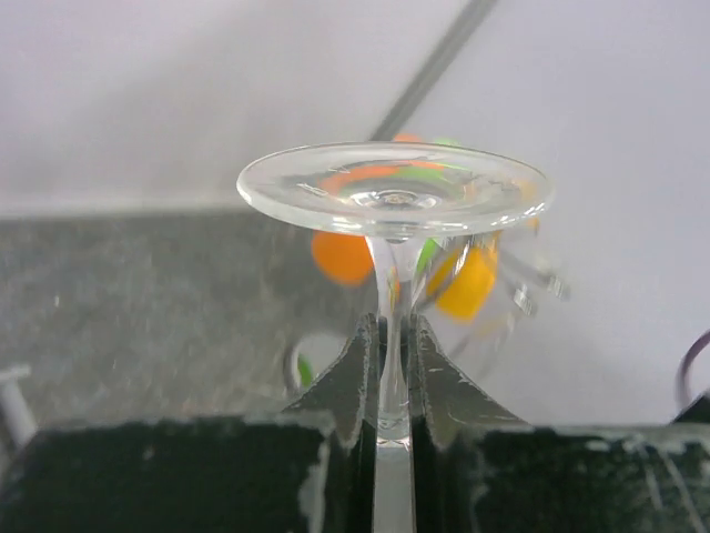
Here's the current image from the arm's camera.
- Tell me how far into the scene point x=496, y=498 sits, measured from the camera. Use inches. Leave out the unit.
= 1.2
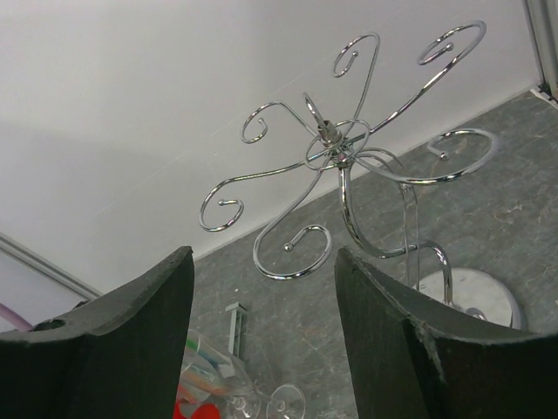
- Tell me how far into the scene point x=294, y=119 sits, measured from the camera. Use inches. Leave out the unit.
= 28.5
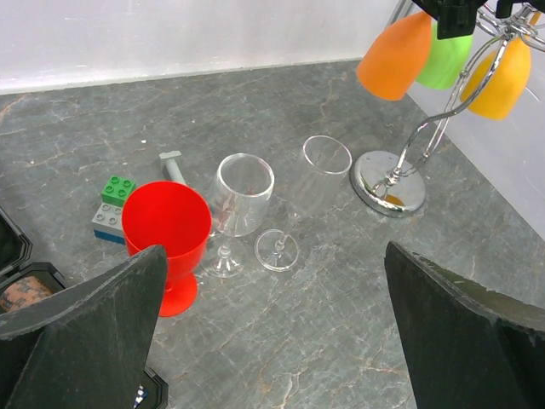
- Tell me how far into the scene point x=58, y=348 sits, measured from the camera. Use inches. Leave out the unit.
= 3.0
